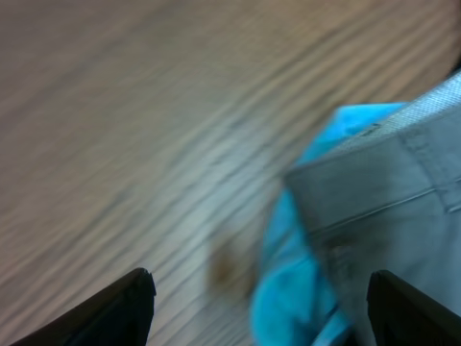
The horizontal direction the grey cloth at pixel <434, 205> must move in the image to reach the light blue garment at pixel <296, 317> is left.
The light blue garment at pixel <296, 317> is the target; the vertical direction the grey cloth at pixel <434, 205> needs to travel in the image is down.
